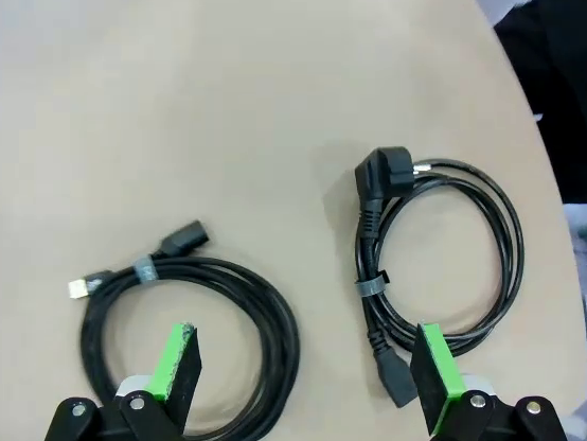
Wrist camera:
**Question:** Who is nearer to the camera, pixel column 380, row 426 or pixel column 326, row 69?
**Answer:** pixel column 380, row 426

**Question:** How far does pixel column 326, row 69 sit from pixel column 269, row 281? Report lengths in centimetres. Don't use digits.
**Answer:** eighteen centimetres

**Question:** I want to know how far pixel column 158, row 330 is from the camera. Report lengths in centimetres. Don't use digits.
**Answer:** twenty-five centimetres

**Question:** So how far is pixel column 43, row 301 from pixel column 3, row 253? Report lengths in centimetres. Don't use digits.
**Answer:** five centimetres

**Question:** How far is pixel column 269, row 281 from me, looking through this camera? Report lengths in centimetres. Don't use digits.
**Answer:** twenty-seven centimetres

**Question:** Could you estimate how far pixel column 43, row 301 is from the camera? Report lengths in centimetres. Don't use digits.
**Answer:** twenty-four centimetres

